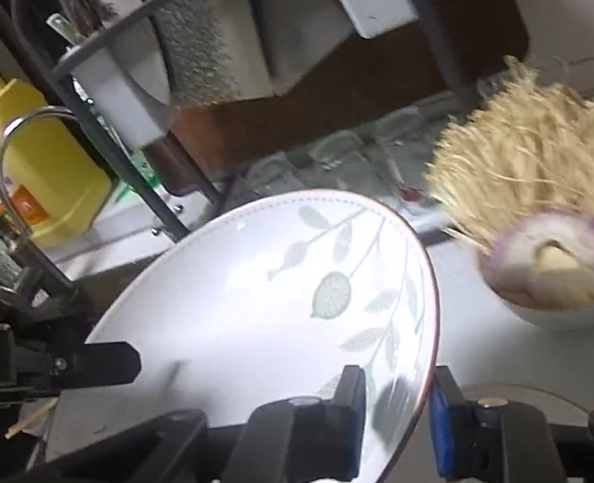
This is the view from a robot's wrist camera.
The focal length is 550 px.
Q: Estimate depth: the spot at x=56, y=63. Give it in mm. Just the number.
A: 409
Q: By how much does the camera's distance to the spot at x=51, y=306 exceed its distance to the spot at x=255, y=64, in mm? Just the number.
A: 420
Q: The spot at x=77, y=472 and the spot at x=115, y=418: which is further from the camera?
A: spot at x=115, y=418
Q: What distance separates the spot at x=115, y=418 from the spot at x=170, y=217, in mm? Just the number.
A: 293
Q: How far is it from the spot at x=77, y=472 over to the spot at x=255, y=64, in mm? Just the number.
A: 363
